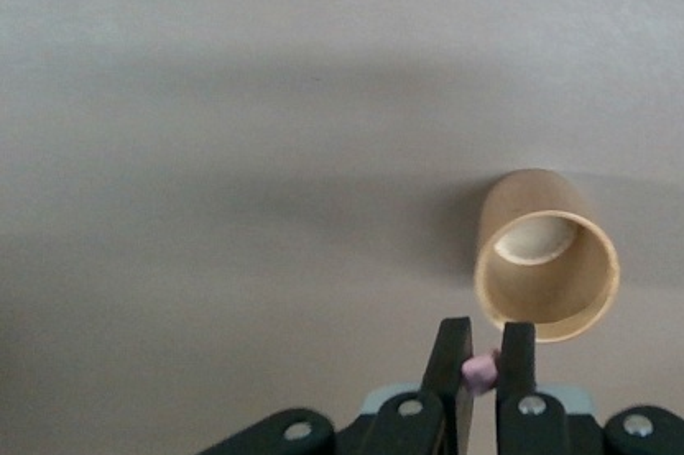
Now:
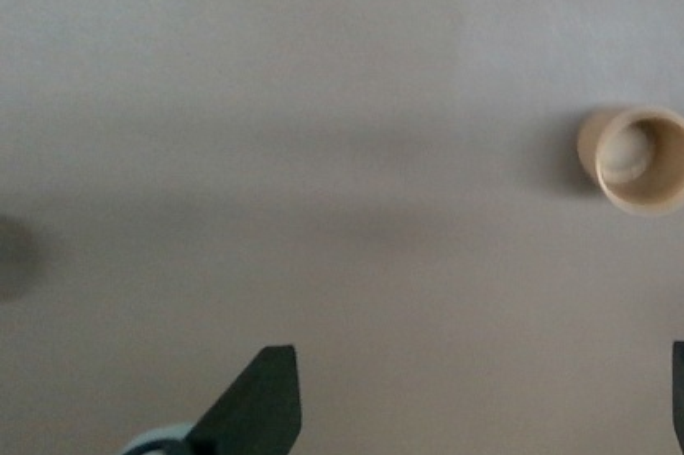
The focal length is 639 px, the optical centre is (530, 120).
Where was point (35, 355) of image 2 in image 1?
out of view
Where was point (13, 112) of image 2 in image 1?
out of view
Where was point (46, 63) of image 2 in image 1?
out of view
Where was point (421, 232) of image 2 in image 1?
[294, 333]
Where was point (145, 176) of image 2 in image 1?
out of view
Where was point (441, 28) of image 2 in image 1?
[299, 83]
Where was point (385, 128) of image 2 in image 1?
[239, 210]
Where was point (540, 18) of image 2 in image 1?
[424, 65]
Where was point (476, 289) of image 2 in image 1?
[366, 398]
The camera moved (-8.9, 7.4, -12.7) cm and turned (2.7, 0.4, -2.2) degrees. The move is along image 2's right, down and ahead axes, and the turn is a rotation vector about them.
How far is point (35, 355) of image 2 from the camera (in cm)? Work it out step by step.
Same point in image 1: out of view, so can't triangulate
Depth ≈ 59.8 cm
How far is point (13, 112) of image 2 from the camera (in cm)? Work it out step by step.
Same point in image 1: out of view, so can't triangulate
Depth ≈ 57.9 cm
